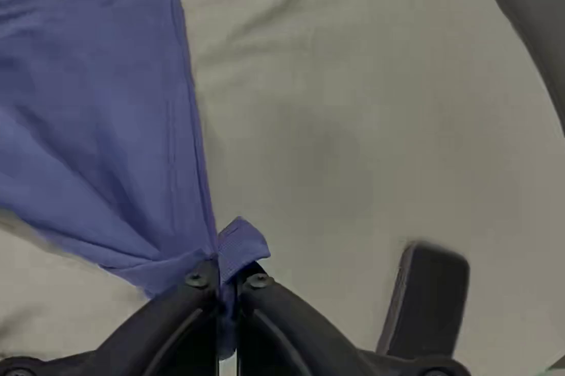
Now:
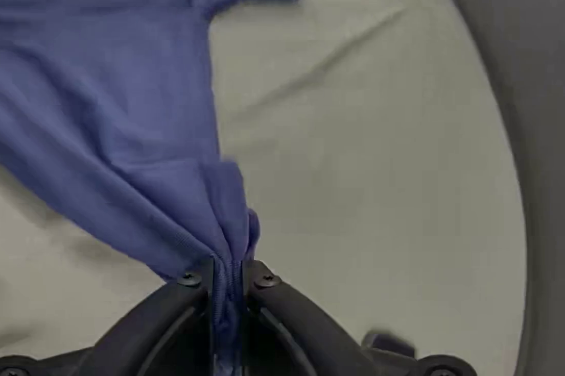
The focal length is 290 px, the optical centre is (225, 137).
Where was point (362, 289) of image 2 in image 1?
[389, 194]
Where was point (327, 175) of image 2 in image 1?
[321, 88]
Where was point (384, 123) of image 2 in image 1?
[372, 31]
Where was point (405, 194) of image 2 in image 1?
[413, 93]
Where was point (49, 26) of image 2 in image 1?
[32, 33]
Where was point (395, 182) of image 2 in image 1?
[398, 83]
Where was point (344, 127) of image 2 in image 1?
[329, 42]
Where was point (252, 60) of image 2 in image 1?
[221, 7]
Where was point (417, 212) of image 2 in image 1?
[432, 109]
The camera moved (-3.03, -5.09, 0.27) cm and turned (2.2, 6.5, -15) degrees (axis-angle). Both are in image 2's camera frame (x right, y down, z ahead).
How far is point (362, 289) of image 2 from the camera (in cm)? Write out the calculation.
Same point in image 1: (389, 194)
Lens distortion: too large to triangulate
Depth: about 22.0 cm
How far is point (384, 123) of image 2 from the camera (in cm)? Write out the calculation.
Same point in image 1: (372, 31)
Lens distortion: too large to triangulate
Depth: about 32.1 cm
